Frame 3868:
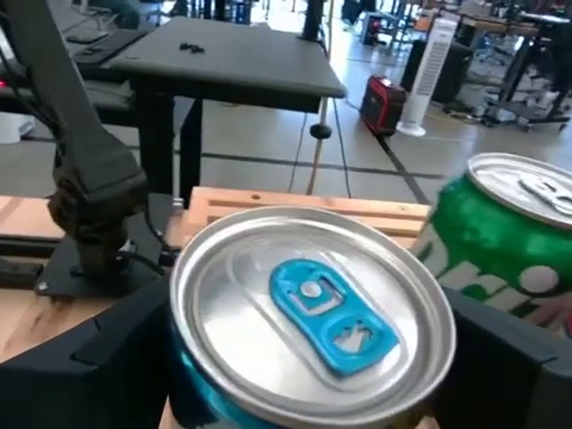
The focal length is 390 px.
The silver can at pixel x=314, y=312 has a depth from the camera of 0.08 metres.
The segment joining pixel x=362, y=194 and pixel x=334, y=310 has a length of 2.40 metres.
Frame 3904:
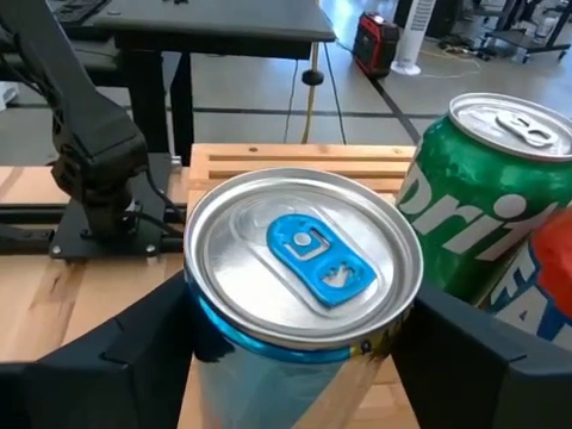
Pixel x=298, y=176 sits 0.10 metres from the camera.
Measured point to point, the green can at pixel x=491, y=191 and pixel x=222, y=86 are 2.83 metres apart.
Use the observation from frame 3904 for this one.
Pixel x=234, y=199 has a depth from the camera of 0.09 metres.
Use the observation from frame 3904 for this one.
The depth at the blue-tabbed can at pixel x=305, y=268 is 0.08 metres.
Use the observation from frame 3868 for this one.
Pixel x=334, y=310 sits 0.08 metres from the camera.
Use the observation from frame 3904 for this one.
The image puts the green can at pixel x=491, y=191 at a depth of 0.16 metres.
